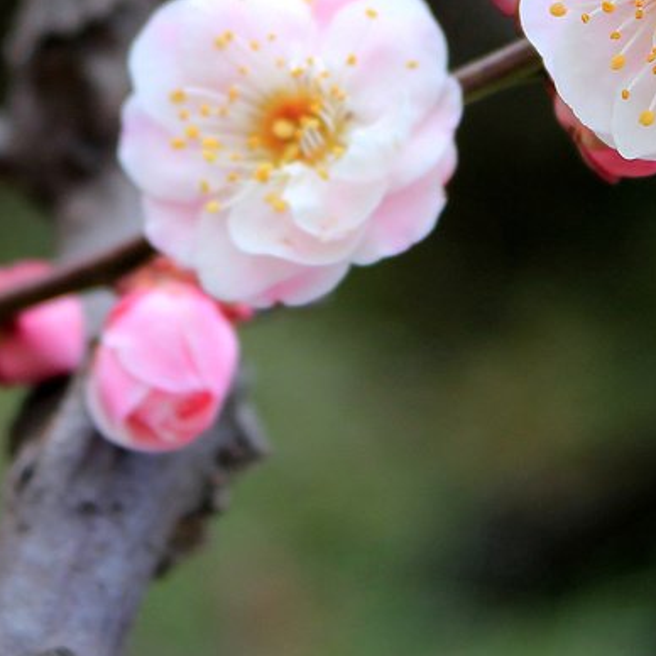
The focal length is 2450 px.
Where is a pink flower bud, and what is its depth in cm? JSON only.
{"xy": [161, 369], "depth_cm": 16.2}
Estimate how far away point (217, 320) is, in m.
0.166
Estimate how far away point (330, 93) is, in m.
0.162
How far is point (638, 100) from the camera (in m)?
0.148
